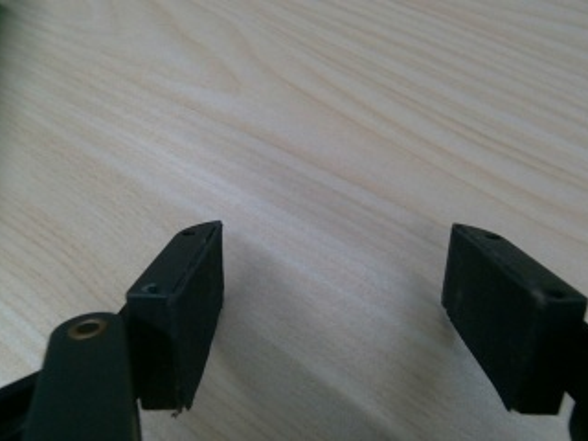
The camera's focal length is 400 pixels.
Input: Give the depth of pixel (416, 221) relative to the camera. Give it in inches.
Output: 4.8 in
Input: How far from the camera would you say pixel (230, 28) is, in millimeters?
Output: 160 mm
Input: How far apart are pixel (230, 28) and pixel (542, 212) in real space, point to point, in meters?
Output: 0.133 m
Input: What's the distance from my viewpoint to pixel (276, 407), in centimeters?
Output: 9.7 cm
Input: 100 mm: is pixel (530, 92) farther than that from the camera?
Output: Yep
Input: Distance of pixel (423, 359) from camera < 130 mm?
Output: Yep
